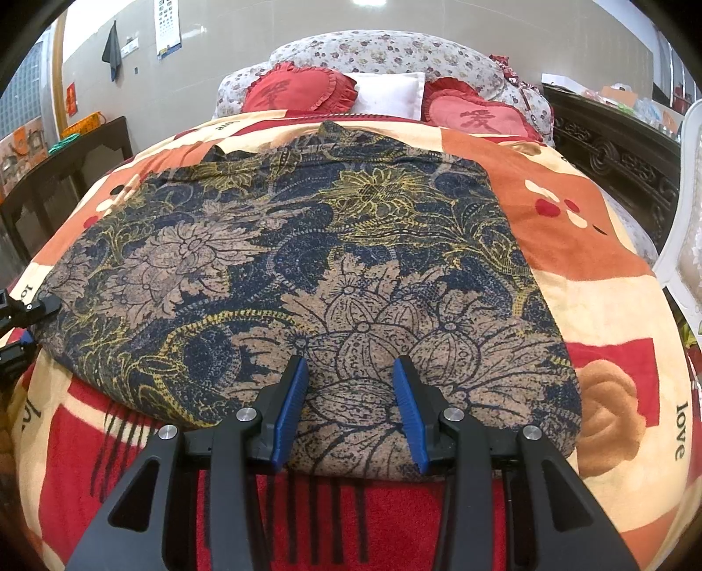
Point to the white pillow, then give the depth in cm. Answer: <391, 95>, 65 cm
